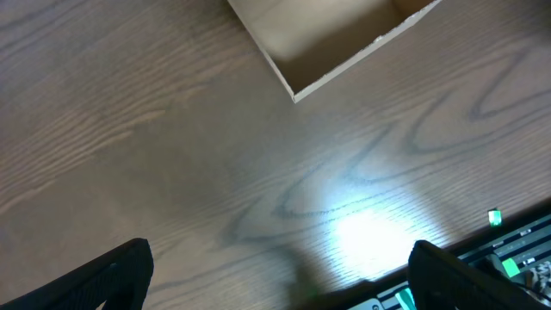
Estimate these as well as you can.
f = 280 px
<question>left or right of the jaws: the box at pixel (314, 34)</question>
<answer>The side of the gripper that the box at pixel (314, 34) is on is the right.</answer>
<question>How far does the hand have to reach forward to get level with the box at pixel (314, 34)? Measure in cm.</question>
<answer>Projected onto the approach axis, the distance from the fingertips to the box at pixel (314, 34) comes to 35.1 centimeters.</answer>
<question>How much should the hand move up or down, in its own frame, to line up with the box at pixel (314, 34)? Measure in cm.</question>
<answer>The TCP, moving up or down in the tool frame to center on the box at pixel (314, 34), needs to go 5.2 centimeters up.</answer>
